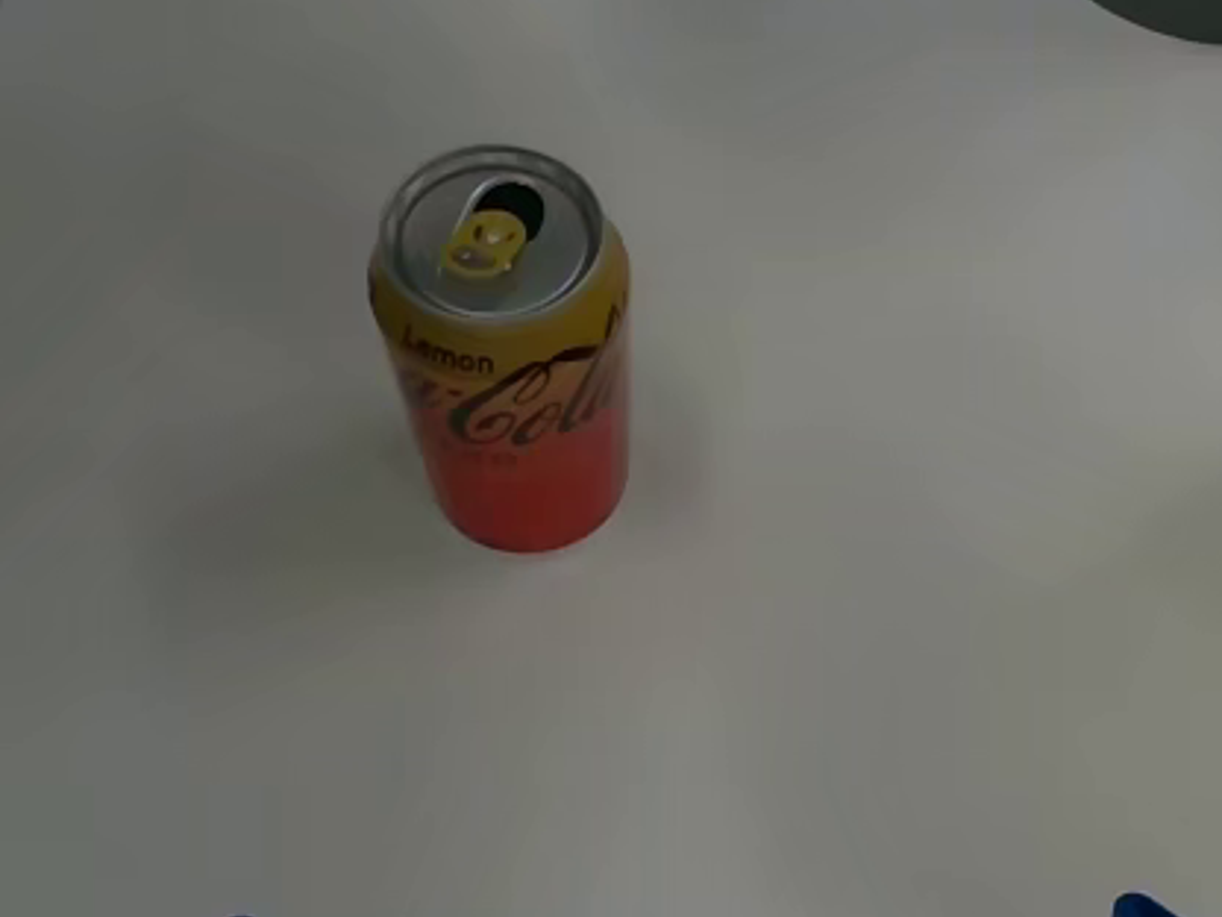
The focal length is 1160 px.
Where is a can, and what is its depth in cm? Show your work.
Pixel: (500, 313)
Endpoints: (389, 349), (627, 349)
Apparent span = 627 − 389 = 238 px
Physical span ≈ 5.9 cm
Depth = focal length × physical span ÷ apparent span = 1160 × 5.9 ÷ 238 = 28.8 cm
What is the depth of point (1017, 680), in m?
0.368
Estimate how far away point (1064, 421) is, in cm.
40.8
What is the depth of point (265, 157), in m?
0.428
